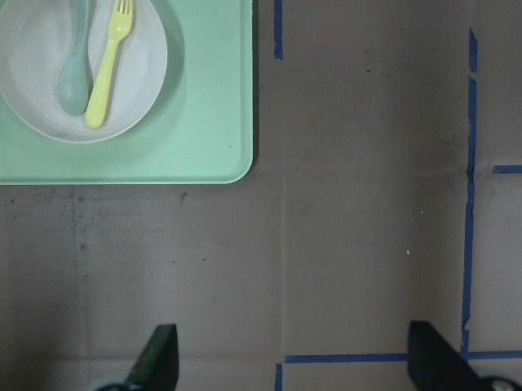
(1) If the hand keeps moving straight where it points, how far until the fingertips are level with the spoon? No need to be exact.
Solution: 298 millimetres
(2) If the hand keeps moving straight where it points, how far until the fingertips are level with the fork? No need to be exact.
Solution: 299 millimetres
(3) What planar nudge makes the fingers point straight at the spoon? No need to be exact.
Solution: 230 millimetres to the left, 158 millimetres up
